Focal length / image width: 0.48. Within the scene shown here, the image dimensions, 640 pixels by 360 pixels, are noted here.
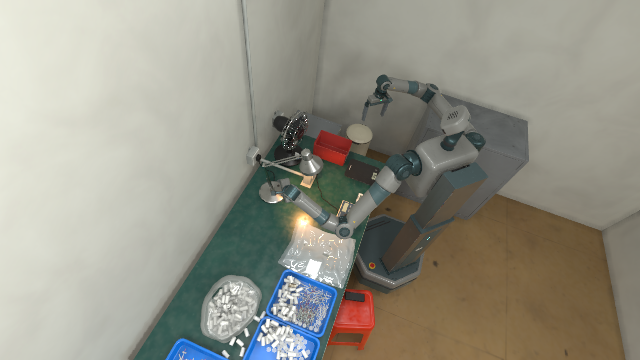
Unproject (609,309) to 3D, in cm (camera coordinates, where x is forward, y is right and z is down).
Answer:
(259.0, 238.7, 106.8)

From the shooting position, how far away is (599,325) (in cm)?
250.4

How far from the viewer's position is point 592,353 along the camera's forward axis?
7.789 feet

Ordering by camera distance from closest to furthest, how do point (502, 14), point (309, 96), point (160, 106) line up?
1. point (160, 106)
2. point (502, 14)
3. point (309, 96)

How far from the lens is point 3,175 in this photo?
0.686 meters

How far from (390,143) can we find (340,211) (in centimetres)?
148.8

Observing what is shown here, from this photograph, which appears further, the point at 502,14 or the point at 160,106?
the point at 502,14

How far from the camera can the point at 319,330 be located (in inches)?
61.90

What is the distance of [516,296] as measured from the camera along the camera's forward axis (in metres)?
2.570

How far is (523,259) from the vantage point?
277.3 centimetres

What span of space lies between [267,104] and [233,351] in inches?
54.87

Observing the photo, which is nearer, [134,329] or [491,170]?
[134,329]

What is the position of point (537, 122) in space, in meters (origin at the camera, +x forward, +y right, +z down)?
(2.461, 1.704, -0.450)

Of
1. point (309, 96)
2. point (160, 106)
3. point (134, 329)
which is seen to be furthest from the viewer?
point (309, 96)

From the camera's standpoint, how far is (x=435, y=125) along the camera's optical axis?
2.326 metres

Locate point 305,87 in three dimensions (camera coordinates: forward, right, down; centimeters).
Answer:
(269.1, -12.4, -79.2)

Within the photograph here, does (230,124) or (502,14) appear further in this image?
(502,14)

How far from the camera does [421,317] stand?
2394 millimetres

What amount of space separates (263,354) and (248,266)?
0.442m

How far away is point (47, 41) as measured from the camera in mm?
674

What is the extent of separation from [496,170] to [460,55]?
2.938ft

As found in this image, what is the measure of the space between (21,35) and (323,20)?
216.8 cm

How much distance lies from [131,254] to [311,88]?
2.122m
